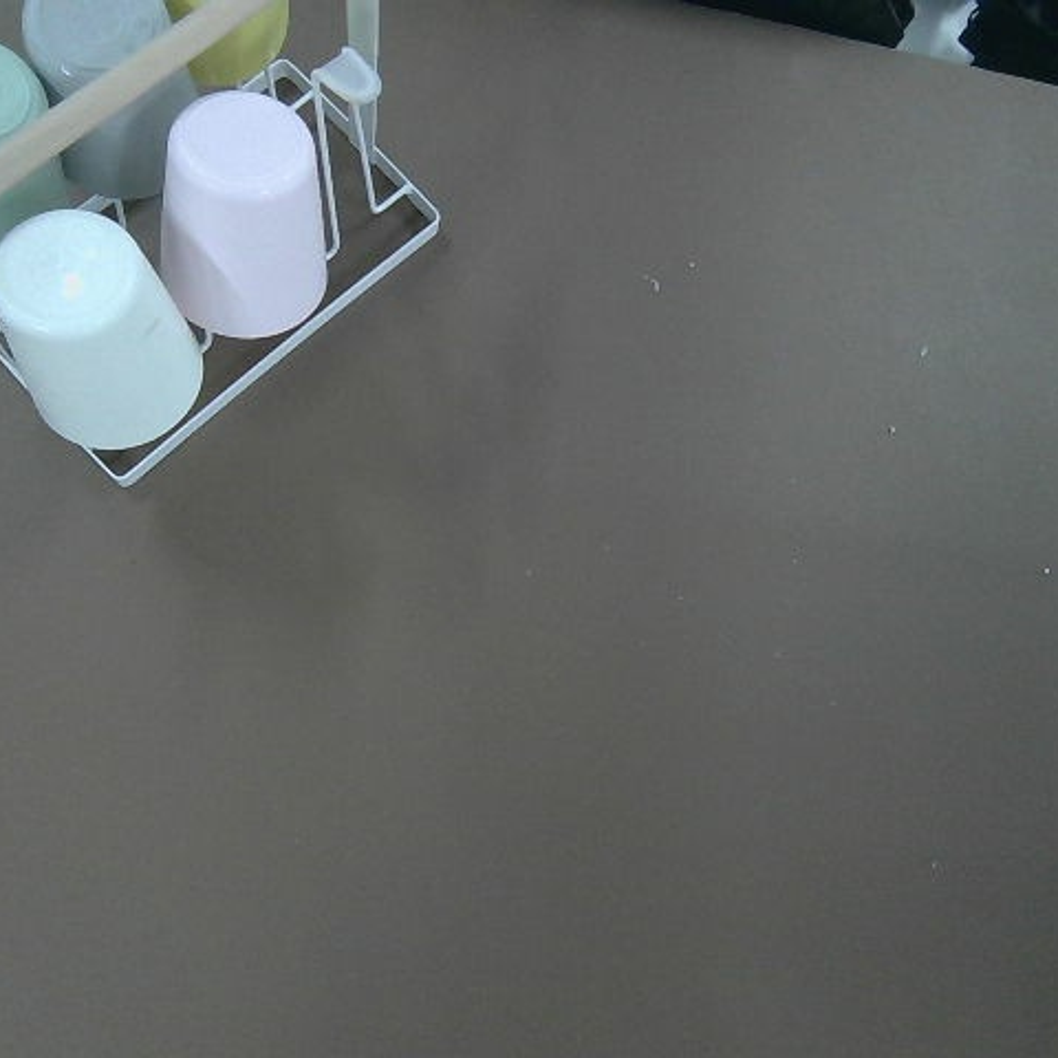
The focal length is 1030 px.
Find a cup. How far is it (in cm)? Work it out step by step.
Position in the image: (102, 342)
Edge pixels: (37, 216), (148, 439)
Span in the image = sqrt((148 - 37)**2 + (439 - 216)**2) = 249 px
True span ~ 10.3 cm
Distance from the camera = focal length * true span / span in the image = 1030 * 10.3 / 249 = 42.6 cm
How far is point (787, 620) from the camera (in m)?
0.559
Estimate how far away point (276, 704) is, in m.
0.518
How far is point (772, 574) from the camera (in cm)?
56.4
